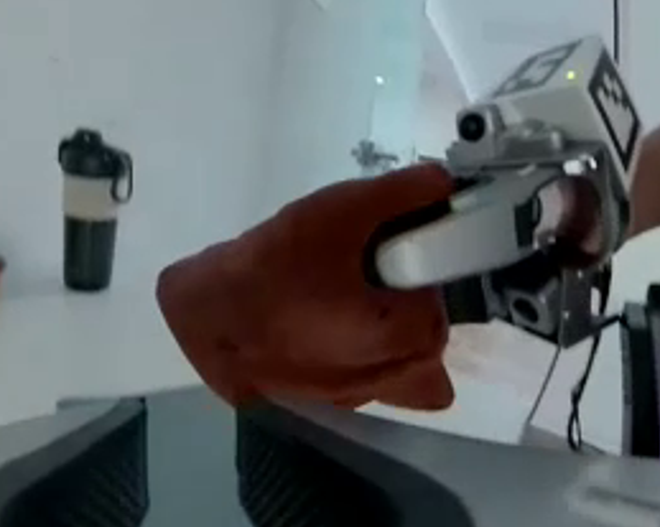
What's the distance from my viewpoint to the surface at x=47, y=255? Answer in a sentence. In camera coordinates, the surface at x=47, y=255 has a depth of 479 millimeters.
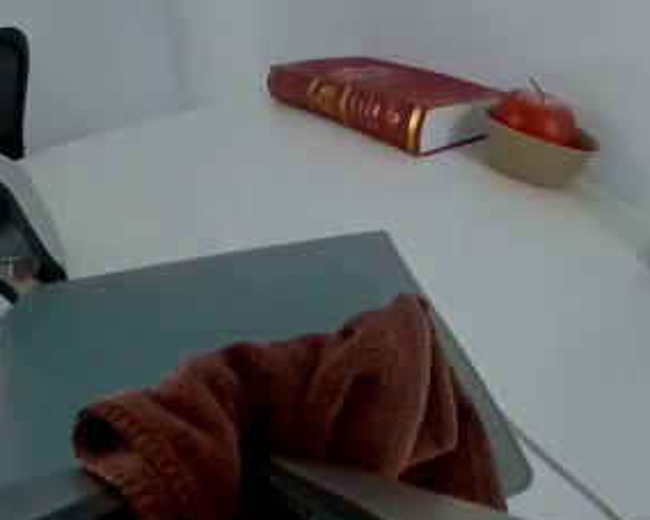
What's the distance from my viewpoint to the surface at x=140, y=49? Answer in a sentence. In camera coordinates, the surface at x=140, y=49 has a depth of 1130 millimeters.
